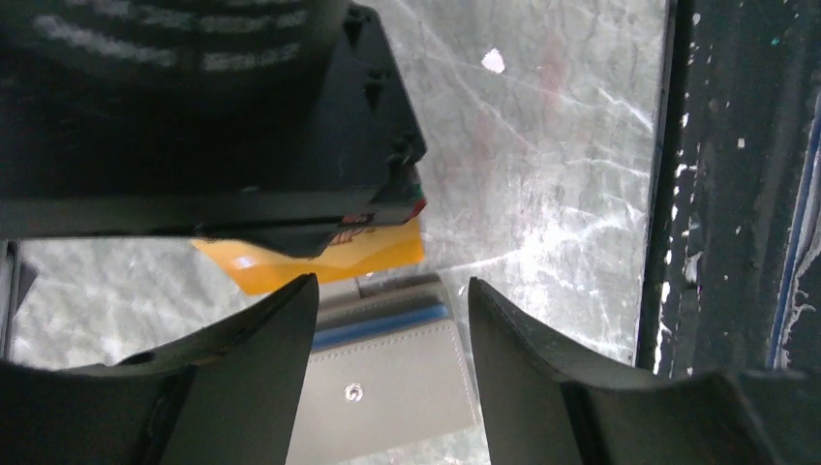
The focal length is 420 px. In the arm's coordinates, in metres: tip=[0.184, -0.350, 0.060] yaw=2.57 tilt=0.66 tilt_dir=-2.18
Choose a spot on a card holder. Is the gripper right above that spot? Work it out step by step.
Card holder: at (388, 396)
Spot straight below the gripper: (393, 254)
Gap right in the image ≈ -0.002 m
Gap up in the image ≈ -0.069 m
Image right, in the arm's axes = (cos(yaw), sin(yaw)) = (cos(2.57), sin(2.57)) = (-0.841, 0.541)
Image up, in the arm's axes = (-sin(yaw), cos(yaw)) = (-0.541, -0.841)
Move = gap right × image right + gap up × image up = -0.002 × (-0.841, 0.541) + (-0.069) × (-0.541, -0.841) = (0.039, 0.057) m
Target = tip + move = (0.184, -0.350) + (0.039, 0.057) = (0.223, -0.293) m
Length of the move = √(0.039² + 0.057²) = 0.069 m
Lined up (within 0.02 m)? 0.069 ≥ 0.02, so no
